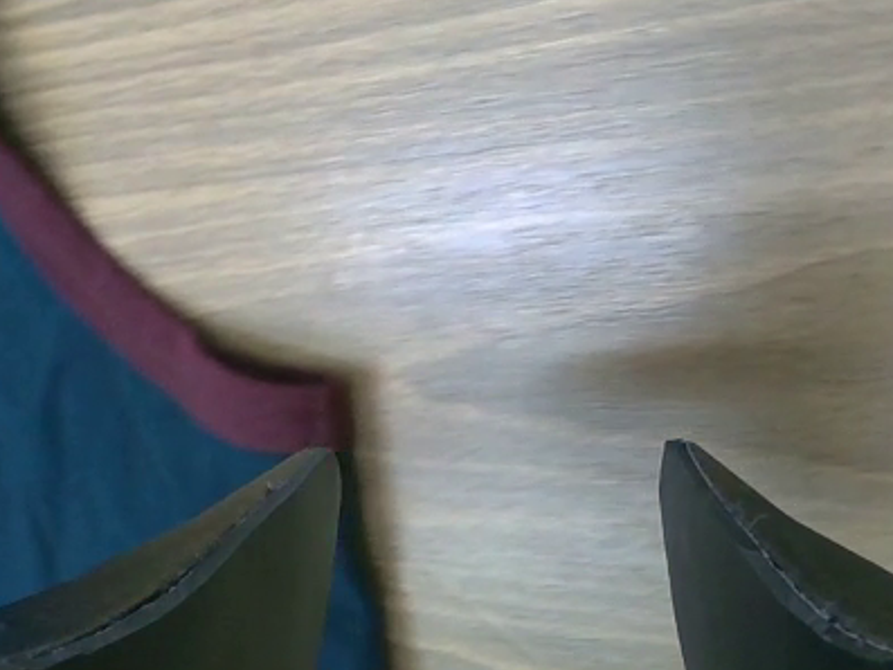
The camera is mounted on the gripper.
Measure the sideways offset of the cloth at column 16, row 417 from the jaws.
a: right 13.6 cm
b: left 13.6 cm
b

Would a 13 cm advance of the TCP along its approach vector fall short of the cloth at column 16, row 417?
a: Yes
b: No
b

